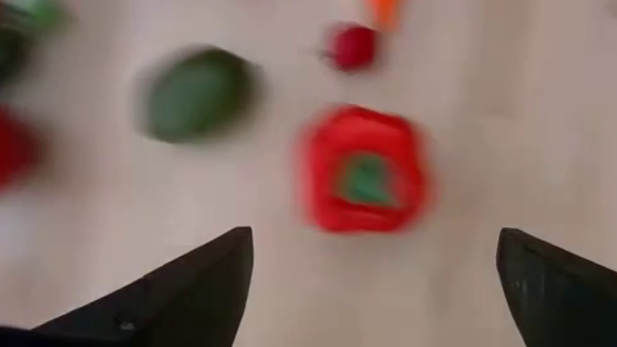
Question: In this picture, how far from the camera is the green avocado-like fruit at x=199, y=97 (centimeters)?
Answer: 24.5 centimetres.

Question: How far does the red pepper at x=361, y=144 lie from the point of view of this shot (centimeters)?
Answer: 21.6 centimetres.

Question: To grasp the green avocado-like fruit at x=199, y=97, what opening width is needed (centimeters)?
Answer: 4.6 centimetres.

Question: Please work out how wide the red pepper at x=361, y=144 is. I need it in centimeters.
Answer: 6.2 centimetres.

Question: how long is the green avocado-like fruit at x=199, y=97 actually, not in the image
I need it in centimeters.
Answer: 7.2 centimetres.

